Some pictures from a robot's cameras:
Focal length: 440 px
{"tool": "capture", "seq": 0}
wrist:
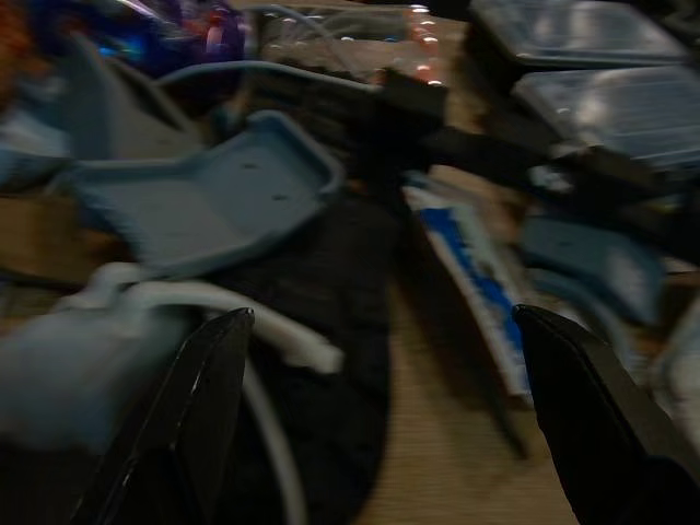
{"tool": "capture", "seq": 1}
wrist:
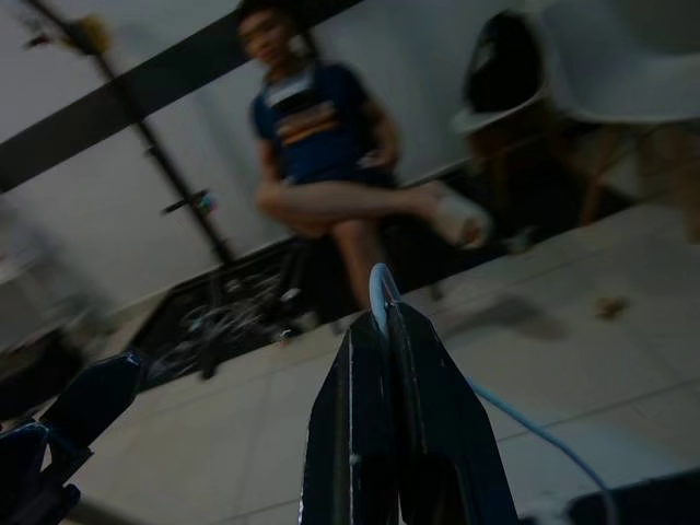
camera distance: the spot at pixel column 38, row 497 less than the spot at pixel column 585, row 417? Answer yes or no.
Yes

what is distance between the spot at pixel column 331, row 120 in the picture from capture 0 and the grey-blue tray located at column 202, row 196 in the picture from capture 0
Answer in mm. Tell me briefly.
Close to 111 millimetres.

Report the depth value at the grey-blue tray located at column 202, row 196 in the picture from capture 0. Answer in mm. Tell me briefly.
I'd estimate 201 millimetres.

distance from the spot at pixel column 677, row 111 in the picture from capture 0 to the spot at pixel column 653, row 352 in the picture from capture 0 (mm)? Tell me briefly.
I get 233 millimetres.

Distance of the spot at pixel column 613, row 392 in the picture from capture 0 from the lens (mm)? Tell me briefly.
Estimated at 71 millimetres.

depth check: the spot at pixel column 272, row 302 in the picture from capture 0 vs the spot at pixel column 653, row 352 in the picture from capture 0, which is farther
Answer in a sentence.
The spot at pixel column 653, row 352 in the picture from capture 0 is the farther one.

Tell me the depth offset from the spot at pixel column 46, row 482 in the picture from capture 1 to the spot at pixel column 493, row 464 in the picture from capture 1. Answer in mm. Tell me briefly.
About -159 millimetres.

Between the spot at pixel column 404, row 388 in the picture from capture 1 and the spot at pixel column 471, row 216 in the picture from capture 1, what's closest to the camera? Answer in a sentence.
The spot at pixel column 404, row 388 in the picture from capture 1 is closer.

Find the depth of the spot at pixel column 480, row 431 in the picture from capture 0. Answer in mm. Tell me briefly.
Roughly 194 millimetres from the viewpoint.

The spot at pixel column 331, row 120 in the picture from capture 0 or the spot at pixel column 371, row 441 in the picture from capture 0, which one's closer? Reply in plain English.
Going with the spot at pixel column 371, row 441 in the picture from capture 0.

